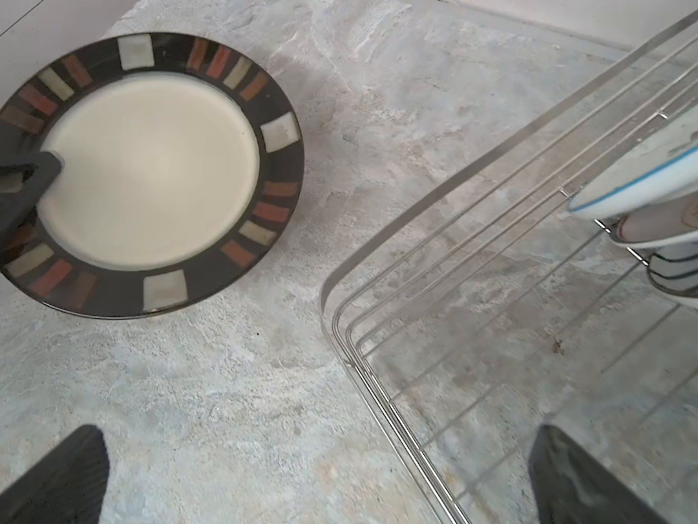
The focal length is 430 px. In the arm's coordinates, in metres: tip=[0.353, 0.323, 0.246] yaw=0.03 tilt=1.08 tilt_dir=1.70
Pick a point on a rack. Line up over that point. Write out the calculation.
Rack: pixel (494, 322)
Going straight down, the gripper lands at: (362, 498)
Gap right in the image ≈ 0.104 m
Gap up in the image ≈ 0.098 m
Image right, in the arm's axes = (cos(yaw), sin(yaw)) = (cos(0.03), sin(0.03)) = (1.000, 0.030)
Image up, in the arm's axes = (-sin(yaw), cos(yaw)) = (-0.030, 1.000)
Move = gap right × image right + gap up × image up = 0.104 × (1.000, 0.030) + 0.098 × (-0.030, 1.000) = (0.101, 0.101) m
Goal = tip + move = (0.353, 0.323) + (0.101, 0.101) = (0.454, 0.424) m
Distance to move = √(0.101² + 0.101²) = 0.143 m
Lined up already (within 0.02 m)? 0.143 ≥ 0.02, so no
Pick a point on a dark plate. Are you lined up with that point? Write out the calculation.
Dark plate: pixel (77, 287)
Going straight down, the gripper lands at: (362, 498)
Gap right in the image ≈ -0.163 m
Gap up in the image ≈ 0.103 m
Image right, in the arm's axes = (cos(yaw), sin(yaw)) = (cos(0.03), sin(0.03)) = (1.000, 0.030)
Image up, in the arm's axes = (-sin(yaw), cos(yaw)) = (-0.030, 1.000)
Move = gap right × image right + gap up × image up = -0.163 × (1.000, 0.030) + 0.103 × (-0.030, 1.000) = (-0.166, 0.098) m
Goal = tip + move = (0.353, 0.323) + (-0.166, 0.098) = (0.187, 0.421) m
Distance to move = √((-0.166)² + 0.098²) = 0.193 m
Lined up (within 0.02 m)? 0.193 ≥ 0.02, so no
